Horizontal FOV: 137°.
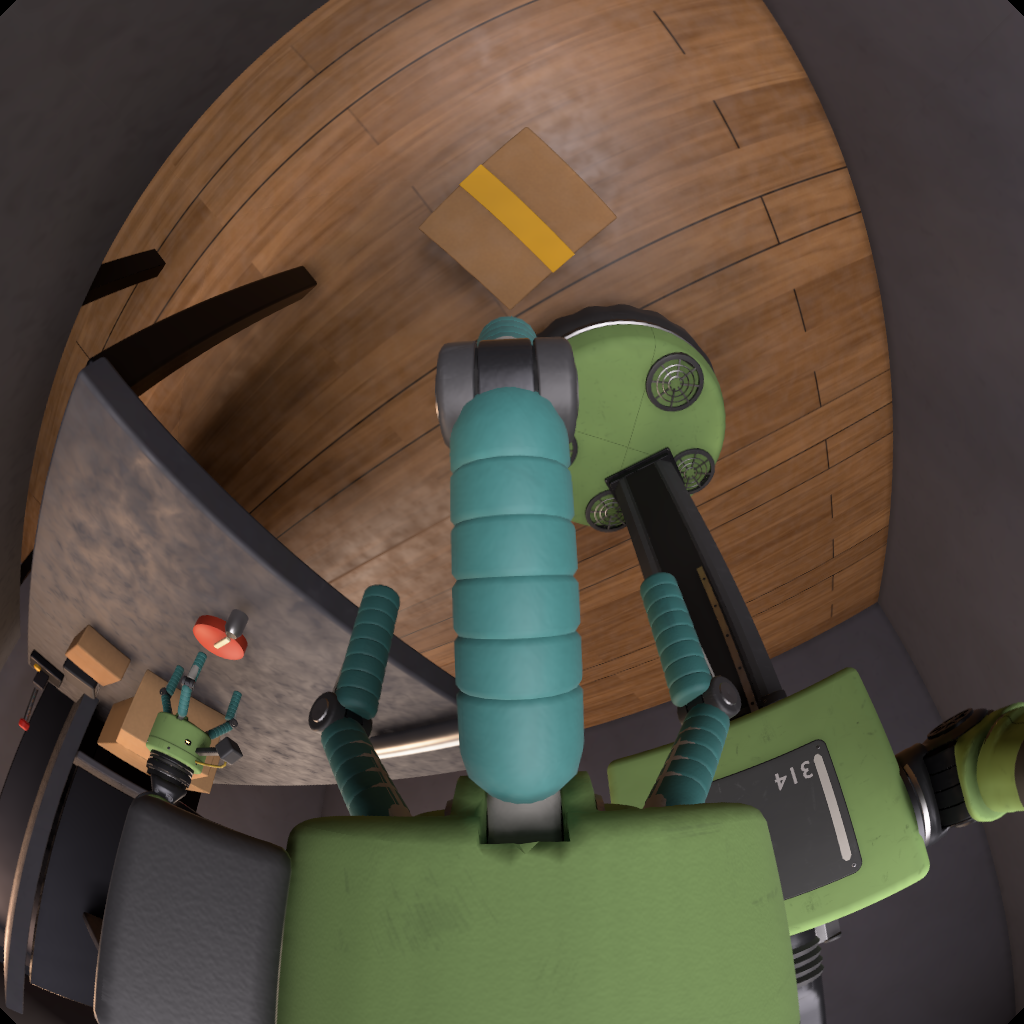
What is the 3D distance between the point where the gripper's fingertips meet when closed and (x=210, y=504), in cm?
44.4

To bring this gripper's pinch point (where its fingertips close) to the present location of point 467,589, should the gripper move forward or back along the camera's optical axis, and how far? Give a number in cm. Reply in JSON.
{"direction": "back", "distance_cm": 9.1}

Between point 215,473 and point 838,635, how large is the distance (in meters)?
3.072

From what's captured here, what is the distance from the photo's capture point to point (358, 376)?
1.076m

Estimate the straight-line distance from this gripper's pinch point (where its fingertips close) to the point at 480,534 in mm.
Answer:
91

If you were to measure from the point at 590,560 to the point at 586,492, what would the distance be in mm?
539

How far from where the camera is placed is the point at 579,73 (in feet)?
1.961

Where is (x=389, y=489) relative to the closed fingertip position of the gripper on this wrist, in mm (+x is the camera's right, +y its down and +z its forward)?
(-386, -76, 1177)

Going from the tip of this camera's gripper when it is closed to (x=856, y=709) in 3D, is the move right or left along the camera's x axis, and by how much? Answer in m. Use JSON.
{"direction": "right", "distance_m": 0.307}

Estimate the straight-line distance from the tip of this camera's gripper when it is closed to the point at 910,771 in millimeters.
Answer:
409

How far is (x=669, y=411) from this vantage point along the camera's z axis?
0.893 m

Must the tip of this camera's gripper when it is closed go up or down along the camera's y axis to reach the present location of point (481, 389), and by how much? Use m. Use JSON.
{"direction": "up", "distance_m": 0.018}

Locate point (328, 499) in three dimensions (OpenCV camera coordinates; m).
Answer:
(-0.605, -0.041, 1.328)

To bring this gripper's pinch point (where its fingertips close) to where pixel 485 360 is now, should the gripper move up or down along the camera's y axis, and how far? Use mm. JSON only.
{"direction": "up", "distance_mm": 22}

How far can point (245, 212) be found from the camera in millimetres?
758

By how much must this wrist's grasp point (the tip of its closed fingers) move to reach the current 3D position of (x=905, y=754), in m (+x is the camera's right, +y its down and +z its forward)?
(0.353, 0.214, 0.092)

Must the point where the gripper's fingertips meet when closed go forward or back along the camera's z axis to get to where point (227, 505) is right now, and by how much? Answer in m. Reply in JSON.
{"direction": "forward", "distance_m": 0.299}

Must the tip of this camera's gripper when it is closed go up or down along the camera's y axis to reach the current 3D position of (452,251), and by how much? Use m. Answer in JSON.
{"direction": "up", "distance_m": 0.520}

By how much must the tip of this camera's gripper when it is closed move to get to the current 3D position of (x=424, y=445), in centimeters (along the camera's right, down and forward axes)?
(-25.5, -19.7, 108.4)

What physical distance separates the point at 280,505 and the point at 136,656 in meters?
0.780
